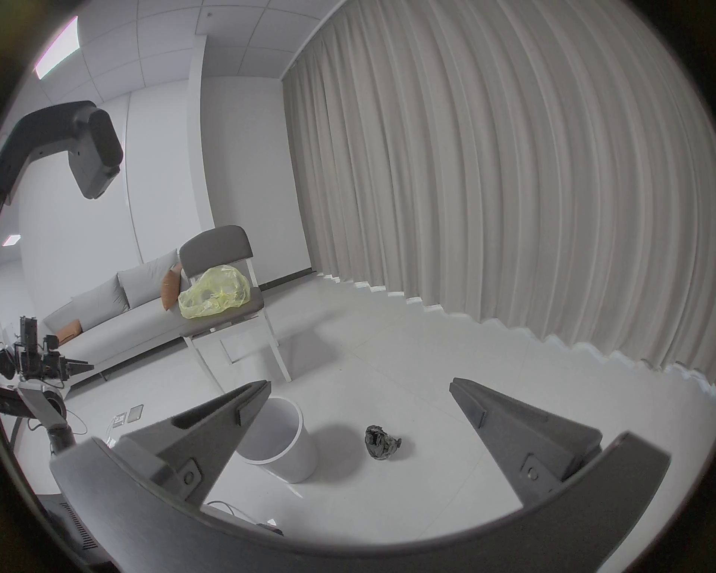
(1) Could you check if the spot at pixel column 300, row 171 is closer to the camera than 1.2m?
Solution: No
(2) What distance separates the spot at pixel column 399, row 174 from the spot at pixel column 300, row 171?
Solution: 1.55m
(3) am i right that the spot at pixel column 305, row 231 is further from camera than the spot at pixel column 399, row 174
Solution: Yes
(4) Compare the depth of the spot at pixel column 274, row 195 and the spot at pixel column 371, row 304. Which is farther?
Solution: The spot at pixel column 274, row 195
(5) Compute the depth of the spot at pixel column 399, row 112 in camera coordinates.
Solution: 1.03m
